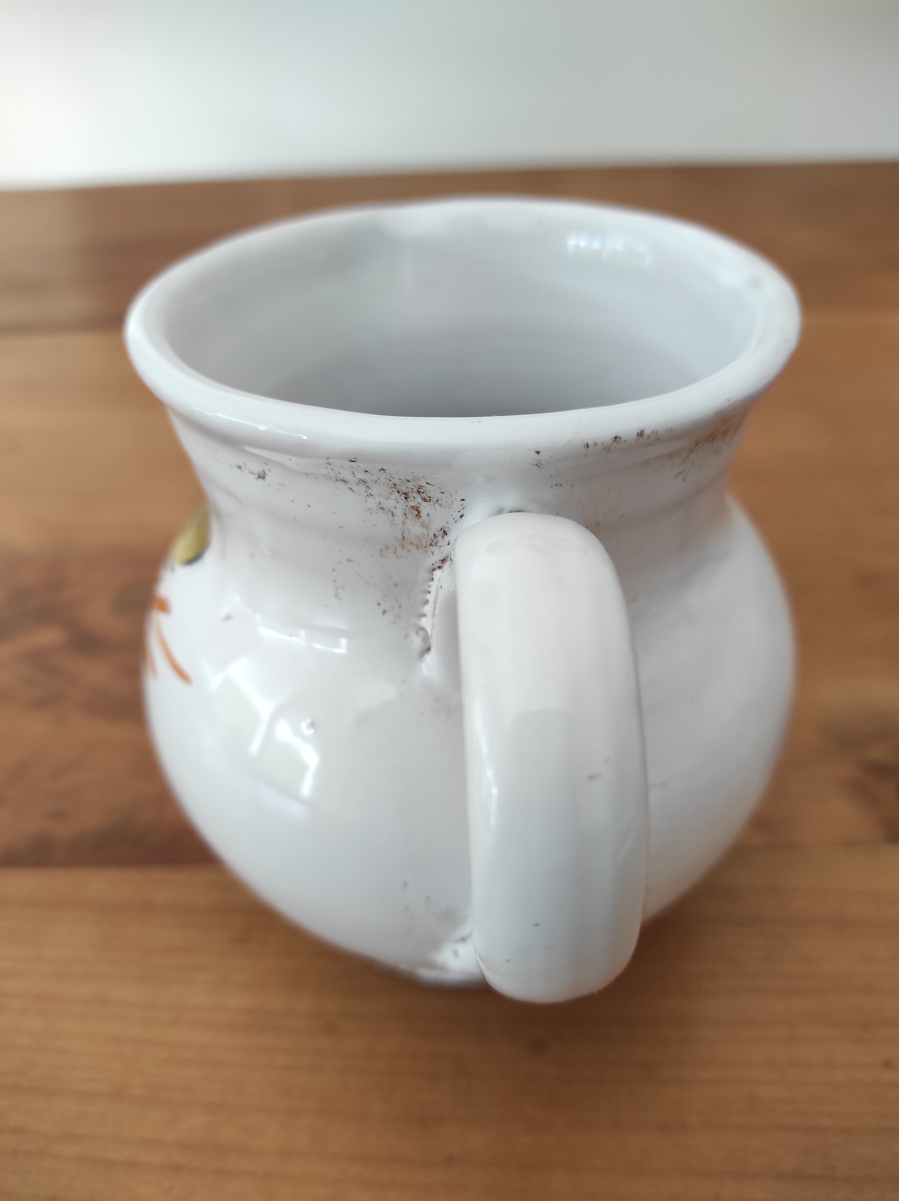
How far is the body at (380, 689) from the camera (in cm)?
15.1
